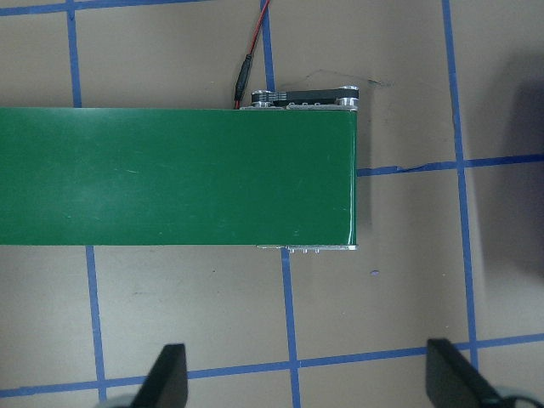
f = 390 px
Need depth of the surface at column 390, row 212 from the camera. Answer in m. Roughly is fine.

Somewhere near 0.51 m.

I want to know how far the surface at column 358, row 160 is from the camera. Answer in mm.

I'd estimate 511 mm.

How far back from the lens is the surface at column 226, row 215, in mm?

Maybe 435 mm.

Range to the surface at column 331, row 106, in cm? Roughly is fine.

The surface at column 331, row 106 sits about 44 cm away.

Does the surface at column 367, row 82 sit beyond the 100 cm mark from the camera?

no

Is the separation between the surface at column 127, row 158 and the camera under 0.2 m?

no

